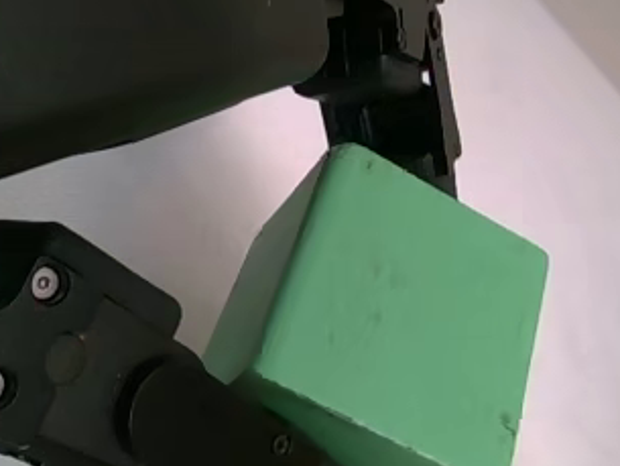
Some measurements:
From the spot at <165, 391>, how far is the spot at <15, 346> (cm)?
approx. 1.9 centimetres
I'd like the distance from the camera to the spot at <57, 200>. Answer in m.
approx. 0.200 metres
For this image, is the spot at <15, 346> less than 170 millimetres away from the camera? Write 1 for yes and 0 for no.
1
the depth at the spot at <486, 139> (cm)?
approx. 40.3 centimetres
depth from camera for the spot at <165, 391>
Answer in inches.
approx. 3.6 inches
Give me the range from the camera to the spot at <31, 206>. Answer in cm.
approx. 19.3 centimetres
